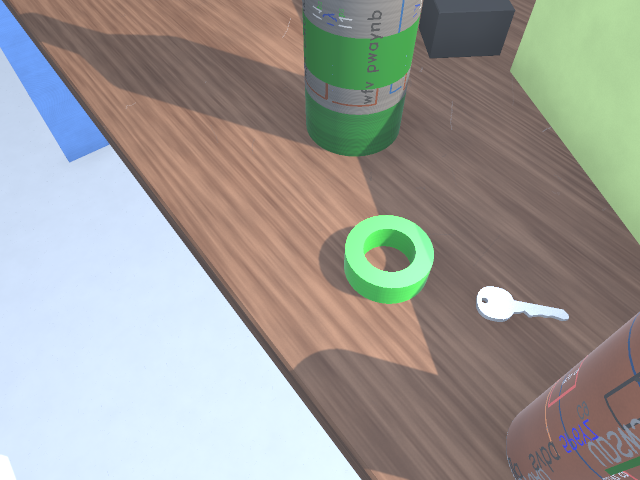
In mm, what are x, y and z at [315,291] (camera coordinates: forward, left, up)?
(294, 3, -32)

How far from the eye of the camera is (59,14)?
0.481m

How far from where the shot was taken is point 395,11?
0.274 m

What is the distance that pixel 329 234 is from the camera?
319mm

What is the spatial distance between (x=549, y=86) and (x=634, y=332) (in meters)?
0.290

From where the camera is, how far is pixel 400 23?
0.928 ft

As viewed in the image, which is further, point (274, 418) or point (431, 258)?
point (274, 418)

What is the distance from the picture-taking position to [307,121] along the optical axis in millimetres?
370

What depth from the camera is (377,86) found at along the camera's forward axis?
0.313 m

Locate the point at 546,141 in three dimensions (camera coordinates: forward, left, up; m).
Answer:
(0.373, -0.178, 0.077)

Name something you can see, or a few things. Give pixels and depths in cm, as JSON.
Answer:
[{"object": "key", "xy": [508, 306], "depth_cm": 28.4}]

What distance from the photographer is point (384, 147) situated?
36.6cm

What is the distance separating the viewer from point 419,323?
0.281m

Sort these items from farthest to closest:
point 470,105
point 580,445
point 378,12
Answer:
1. point 470,105
2. point 378,12
3. point 580,445

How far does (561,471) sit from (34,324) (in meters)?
1.246

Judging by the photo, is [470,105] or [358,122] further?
[470,105]

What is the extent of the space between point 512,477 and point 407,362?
0.074 metres

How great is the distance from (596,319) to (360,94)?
0.202 metres
